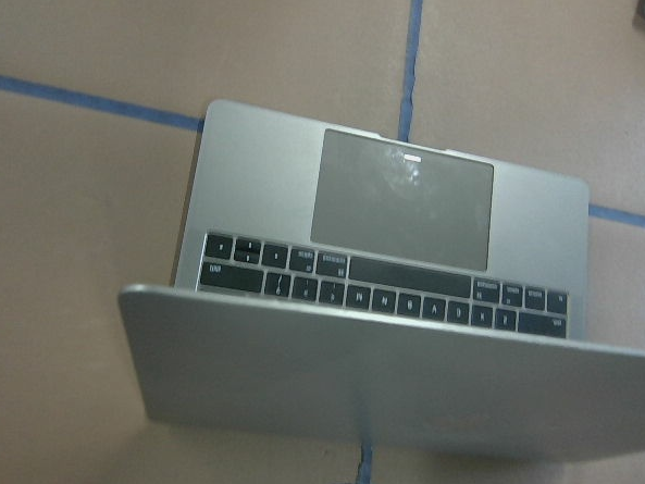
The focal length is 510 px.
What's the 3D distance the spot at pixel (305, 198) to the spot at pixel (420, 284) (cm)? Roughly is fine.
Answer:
10 cm
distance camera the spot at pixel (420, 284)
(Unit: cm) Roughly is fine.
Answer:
37 cm
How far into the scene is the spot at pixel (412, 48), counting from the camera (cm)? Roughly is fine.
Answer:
41 cm
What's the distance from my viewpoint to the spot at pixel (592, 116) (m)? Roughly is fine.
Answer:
0.44 m
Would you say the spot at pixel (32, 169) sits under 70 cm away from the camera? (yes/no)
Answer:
yes
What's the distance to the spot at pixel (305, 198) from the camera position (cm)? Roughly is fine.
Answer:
36 cm
